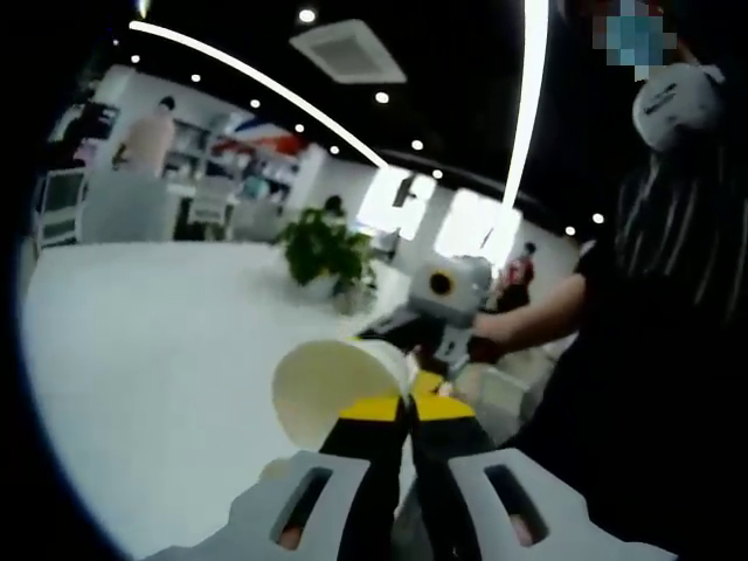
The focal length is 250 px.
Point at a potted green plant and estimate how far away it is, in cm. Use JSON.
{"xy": [321, 251], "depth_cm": 74.3}
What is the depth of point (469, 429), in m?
0.075
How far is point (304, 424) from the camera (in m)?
0.110
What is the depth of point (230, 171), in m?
3.801
